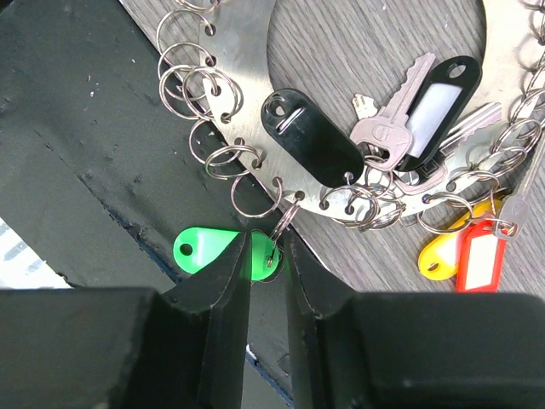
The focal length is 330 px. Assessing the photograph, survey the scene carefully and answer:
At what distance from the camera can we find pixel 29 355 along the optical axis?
3.1cm

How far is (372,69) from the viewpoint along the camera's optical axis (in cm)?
13.7

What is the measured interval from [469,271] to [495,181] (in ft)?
0.145

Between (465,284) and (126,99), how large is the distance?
177 mm

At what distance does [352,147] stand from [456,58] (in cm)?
5.0

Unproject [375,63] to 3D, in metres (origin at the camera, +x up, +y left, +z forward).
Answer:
(0.058, -0.042, 0.136)

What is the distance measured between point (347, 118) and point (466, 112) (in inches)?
1.97

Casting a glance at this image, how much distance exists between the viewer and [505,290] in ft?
0.565

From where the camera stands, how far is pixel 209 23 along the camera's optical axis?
5.05 inches

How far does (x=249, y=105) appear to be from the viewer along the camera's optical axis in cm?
13.7

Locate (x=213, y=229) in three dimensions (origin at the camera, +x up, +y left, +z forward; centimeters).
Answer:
(-1.2, 2.8, 15.2)

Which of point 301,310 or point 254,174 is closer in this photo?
point 301,310

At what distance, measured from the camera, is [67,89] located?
5.35 inches

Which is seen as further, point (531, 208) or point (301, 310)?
point (531, 208)

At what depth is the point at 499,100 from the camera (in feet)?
0.459

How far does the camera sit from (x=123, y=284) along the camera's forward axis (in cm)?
15.9

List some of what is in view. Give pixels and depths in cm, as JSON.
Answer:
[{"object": "keys", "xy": [387, 129], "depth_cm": 13.3}, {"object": "dark base plate", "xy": [86, 169], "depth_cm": 14.5}, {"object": "green tag", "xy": [202, 249], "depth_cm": 15.1}, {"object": "table", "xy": [366, 51], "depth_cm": 13.5}]

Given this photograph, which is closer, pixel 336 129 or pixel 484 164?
pixel 336 129
